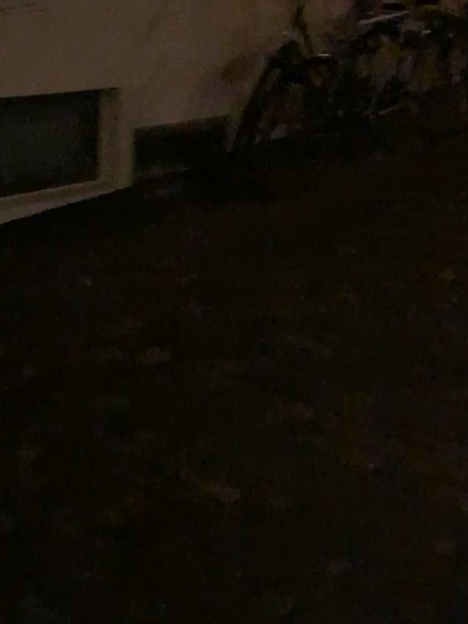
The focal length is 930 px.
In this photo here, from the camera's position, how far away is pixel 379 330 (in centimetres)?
310

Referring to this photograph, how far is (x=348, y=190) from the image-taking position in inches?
175

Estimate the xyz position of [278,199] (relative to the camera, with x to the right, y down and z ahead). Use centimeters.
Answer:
(21, -53, 431)

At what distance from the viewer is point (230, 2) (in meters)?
4.25

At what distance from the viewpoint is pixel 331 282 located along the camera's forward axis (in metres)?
3.47

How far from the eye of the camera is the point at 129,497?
2309mm

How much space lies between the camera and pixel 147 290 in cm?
337

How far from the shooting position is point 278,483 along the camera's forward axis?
7.70 feet

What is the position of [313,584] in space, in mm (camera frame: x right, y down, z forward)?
(171, 582, 2010)

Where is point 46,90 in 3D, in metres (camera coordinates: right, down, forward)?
(-0.72, -0.86, 3.59)

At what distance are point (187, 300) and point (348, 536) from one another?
1364 millimetres

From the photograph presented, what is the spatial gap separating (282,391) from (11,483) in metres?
0.82

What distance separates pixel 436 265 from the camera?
362cm

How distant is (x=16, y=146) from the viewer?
12.0 ft
